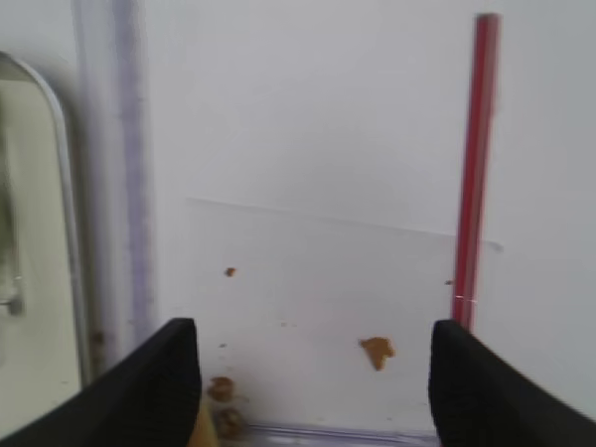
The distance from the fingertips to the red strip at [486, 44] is 173 mm.
